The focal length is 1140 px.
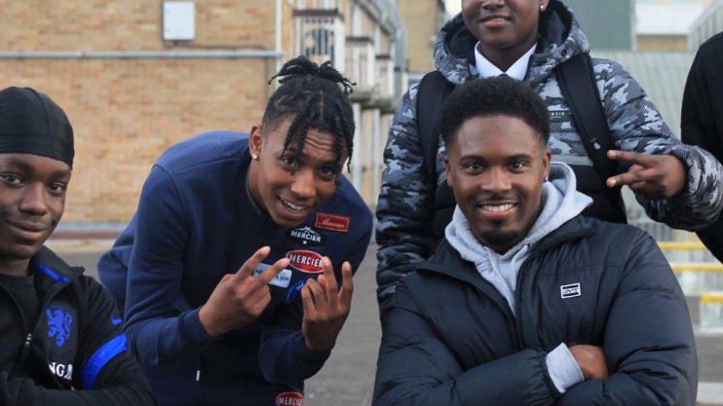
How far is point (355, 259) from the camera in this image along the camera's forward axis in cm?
350

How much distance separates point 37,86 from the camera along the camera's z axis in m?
22.5

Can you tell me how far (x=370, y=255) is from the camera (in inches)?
703

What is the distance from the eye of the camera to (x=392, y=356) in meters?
2.85

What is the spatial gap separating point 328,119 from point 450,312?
2.31 ft

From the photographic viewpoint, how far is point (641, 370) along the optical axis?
262cm

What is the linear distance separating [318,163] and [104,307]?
0.70 m

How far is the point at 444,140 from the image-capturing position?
3040 mm

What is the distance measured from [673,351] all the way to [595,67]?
38.7 inches

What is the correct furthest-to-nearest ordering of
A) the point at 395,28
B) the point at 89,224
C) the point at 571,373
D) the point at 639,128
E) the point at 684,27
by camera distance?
the point at 684,27, the point at 395,28, the point at 89,224, the point at 639,128, the point at 571,373

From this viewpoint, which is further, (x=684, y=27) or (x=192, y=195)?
(x=684, y=27)

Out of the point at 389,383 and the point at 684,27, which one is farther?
the point at 684,27

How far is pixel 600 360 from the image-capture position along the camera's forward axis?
8.87ft

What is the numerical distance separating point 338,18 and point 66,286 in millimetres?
20734

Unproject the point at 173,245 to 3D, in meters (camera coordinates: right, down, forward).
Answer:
(-0.54, 0.12, 3.30)

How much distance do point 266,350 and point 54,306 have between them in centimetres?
77

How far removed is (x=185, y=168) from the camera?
3.38 m

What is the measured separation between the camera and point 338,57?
23281mm

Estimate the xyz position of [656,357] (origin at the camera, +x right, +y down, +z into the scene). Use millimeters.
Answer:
(683, 359, 2637)

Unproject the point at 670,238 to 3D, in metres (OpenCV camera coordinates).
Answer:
(4.57, 0.52, 16.76)

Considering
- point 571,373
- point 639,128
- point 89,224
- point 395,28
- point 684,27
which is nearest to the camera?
point 571,373

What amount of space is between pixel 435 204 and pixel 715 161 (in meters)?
0.82
